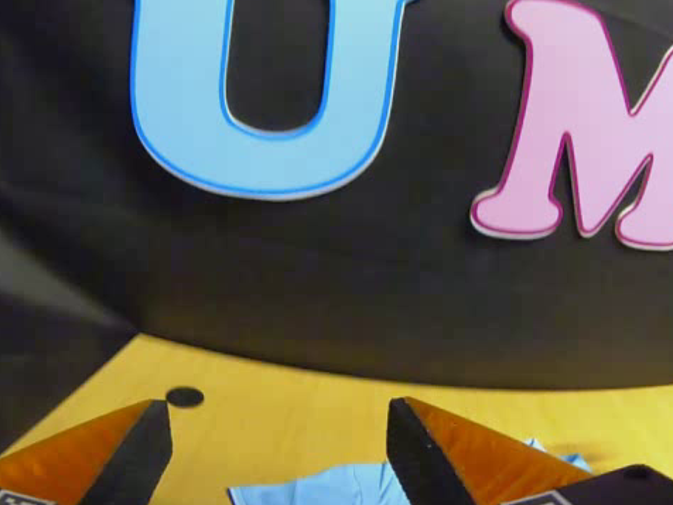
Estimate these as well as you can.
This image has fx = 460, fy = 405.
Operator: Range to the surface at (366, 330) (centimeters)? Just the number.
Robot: 61.7
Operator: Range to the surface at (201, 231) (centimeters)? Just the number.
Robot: 52.4
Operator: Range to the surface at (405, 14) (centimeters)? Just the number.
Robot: 39.3
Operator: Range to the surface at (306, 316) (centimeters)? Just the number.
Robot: 61.0
